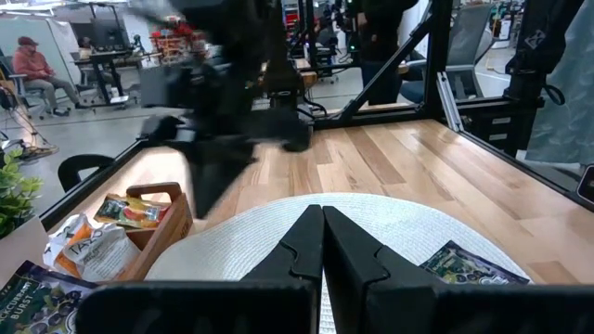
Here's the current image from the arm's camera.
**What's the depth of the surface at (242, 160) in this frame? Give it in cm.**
29.4cm.

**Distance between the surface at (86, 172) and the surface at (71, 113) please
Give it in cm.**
443.4cm.

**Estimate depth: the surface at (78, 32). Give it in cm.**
375.1cm.

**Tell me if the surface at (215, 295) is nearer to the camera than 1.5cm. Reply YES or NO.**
NO.

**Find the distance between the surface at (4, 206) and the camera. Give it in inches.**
12.3in.

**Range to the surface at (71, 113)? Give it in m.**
4.091m.

